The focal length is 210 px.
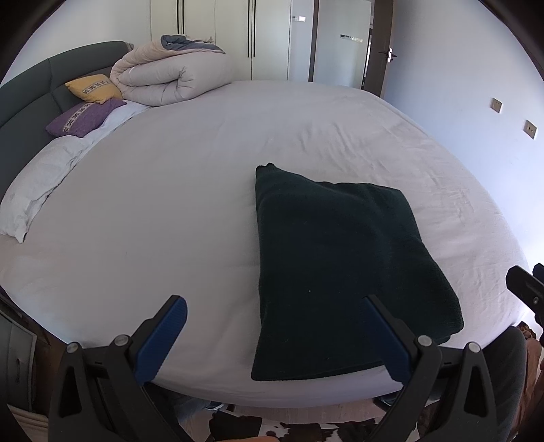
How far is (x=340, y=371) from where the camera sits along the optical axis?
153mm

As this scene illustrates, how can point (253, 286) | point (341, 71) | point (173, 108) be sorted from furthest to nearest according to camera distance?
point (341, 71), point (173, 108), point (253, 286)

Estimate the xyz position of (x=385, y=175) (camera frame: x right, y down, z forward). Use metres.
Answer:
(0.259, -0.133, 0.408)

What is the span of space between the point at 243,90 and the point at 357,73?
2.493 metres

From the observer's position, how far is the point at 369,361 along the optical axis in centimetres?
15.3

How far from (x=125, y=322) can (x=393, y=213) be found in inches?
15.54

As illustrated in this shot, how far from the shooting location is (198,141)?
50.8cm

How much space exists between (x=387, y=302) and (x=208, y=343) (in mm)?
194

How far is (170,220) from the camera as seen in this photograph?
0.312m

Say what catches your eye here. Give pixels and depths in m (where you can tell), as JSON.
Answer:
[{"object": "dark green garment", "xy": [343, 262], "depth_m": 0.212}, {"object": "white pillow", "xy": [41, 184]}, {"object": "yellow cushion", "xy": [94, 87]}, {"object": "purple cushion", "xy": [83, 117]}, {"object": "white bed", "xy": [190, 190], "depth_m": 0.363}, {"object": "dark headboard", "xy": [31, 88]}]

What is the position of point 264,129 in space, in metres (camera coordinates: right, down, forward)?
(-0.021, -0.305, 0.552)

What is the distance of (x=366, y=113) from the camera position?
29.01 inches

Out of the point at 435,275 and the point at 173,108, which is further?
the point at 173,108

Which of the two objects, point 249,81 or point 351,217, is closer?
point 351,217

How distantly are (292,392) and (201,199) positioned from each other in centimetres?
31.7

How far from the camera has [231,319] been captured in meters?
0.214

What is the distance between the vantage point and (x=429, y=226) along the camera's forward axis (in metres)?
0.304

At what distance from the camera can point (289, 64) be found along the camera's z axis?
5.529 feet
